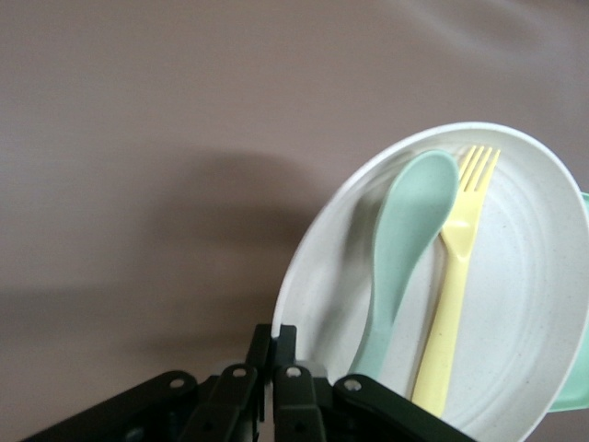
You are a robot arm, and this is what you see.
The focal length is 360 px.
Query: Give the pixel coordinates of a fork.
Result: column 456, row 276
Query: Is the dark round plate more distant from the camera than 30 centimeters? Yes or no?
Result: no dark round plate visible
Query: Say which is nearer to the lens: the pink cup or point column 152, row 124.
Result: can't see any pink cup
